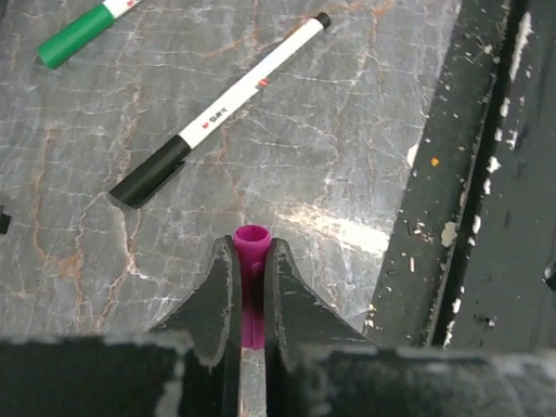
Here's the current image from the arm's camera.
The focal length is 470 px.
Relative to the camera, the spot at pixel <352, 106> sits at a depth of 24.1 cm.
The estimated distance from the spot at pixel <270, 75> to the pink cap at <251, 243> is 12.6 cm.
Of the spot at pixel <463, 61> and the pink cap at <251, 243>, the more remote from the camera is the spot at pixel <463, 61>.
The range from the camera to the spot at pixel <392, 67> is 24.7 cm.
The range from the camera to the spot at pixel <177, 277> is 21.5 cm.
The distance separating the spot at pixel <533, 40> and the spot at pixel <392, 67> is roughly 8.3 cm.
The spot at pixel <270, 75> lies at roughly 23.3 cm from the camera.
